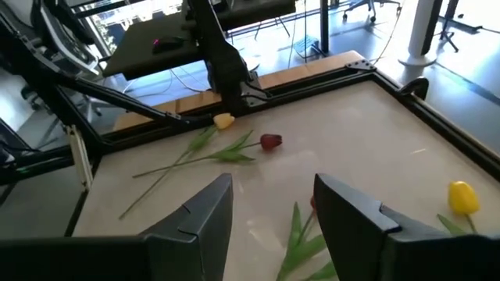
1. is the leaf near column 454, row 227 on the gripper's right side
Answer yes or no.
Yes
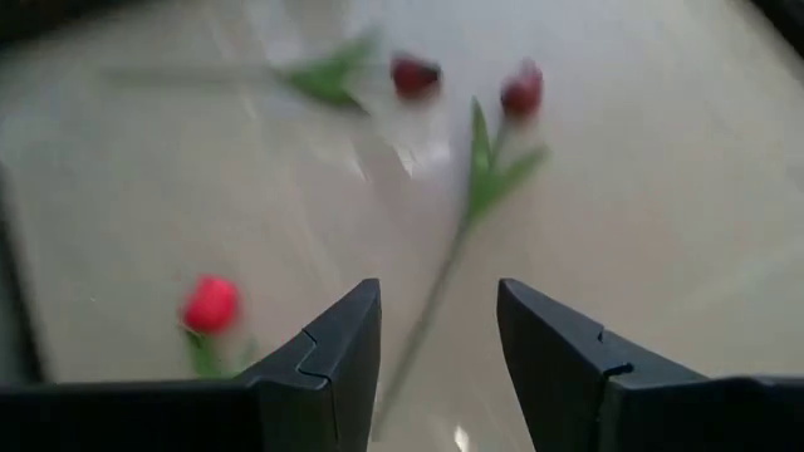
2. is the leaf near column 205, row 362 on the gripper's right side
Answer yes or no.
No
